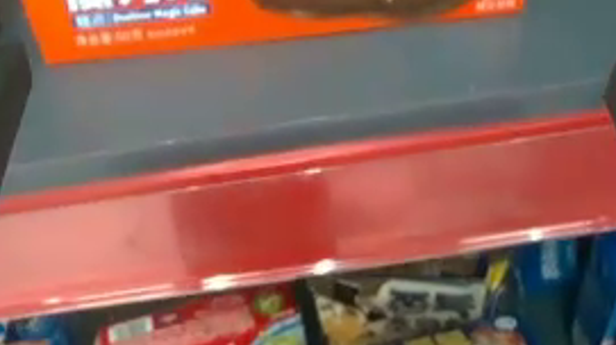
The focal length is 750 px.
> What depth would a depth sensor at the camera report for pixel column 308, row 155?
about 23.0 cm
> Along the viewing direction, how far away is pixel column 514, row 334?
about 47.1 cm
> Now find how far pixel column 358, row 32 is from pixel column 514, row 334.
about 27.6 cm
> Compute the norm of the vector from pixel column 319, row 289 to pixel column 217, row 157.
about 30.5 cm
